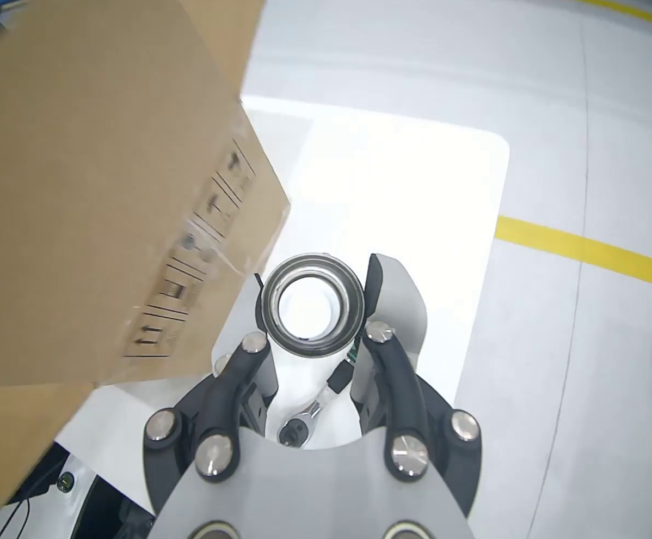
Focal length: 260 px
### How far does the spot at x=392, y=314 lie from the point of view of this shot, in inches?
~3.6 inches.

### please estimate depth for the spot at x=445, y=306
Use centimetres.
~29.7 centimetres.

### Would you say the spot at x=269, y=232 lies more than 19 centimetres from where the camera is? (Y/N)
Y.

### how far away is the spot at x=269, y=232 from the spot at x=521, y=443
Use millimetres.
~944 millimetres.

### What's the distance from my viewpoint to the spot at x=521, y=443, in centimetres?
~74.3 centimetres.

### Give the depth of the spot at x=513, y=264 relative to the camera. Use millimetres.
~899 millimetres.

